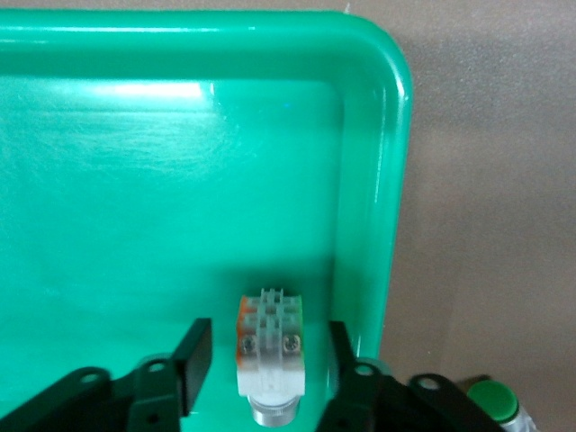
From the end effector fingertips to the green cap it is 13 cm.
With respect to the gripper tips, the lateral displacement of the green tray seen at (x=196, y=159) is 3 cm to the left.
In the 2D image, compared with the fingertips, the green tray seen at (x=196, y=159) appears higher.
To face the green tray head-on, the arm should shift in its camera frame up.
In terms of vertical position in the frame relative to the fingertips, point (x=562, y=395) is further down.
